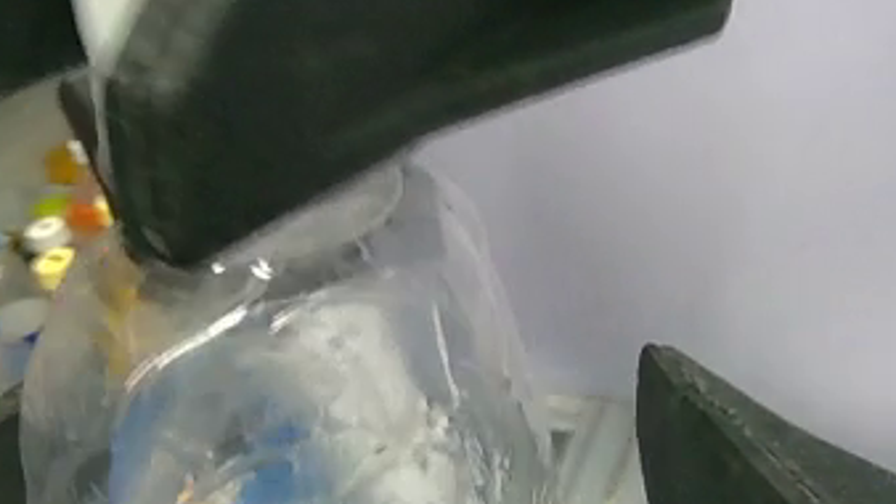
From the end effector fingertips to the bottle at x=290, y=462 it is 2.0 inches.
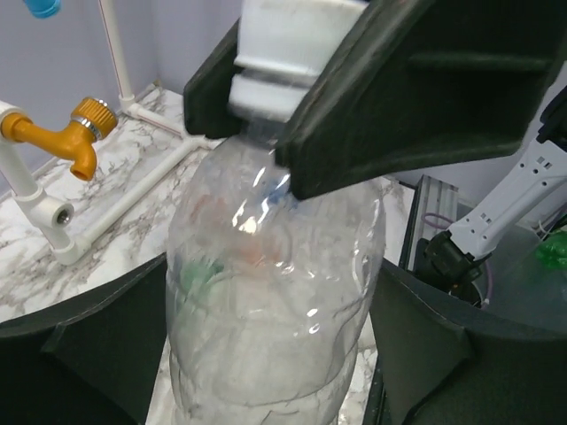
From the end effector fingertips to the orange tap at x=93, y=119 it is 11.4 inches.
